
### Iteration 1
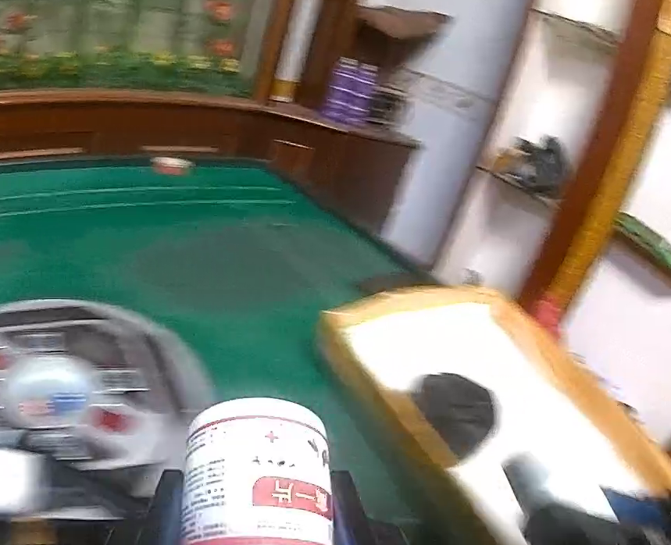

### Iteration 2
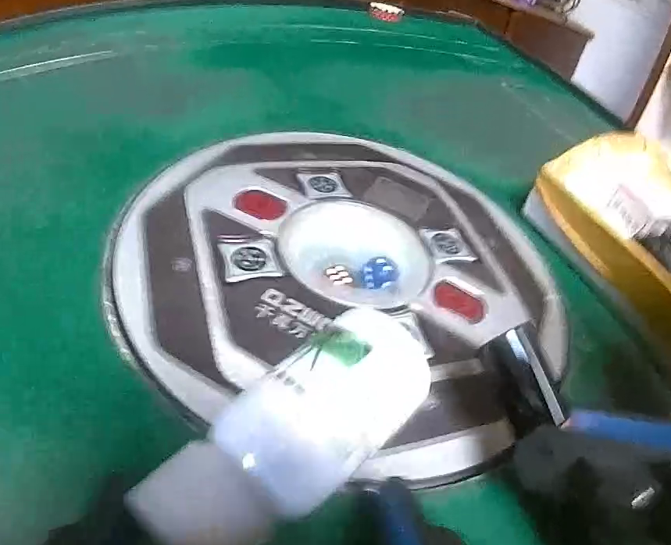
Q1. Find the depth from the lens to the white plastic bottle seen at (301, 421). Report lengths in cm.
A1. 10.5 cm

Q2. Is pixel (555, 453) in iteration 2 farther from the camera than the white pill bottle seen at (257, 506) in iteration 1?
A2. yes

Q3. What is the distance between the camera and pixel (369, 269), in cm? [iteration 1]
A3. 53.7 cm

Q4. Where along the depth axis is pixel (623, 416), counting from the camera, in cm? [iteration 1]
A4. 32.0 cm

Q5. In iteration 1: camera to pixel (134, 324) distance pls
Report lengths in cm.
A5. 32.1 cm

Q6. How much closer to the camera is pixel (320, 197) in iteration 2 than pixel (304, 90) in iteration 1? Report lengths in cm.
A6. 145.7 cm

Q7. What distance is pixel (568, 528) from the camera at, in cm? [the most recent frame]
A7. 12.7 cm

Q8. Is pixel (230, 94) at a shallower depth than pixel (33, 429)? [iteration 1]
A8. no

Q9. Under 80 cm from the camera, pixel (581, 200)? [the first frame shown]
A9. no

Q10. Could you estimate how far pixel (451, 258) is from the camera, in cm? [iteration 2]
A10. 21.4 cm

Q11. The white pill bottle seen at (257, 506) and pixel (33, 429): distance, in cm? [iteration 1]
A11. 20.9 cm

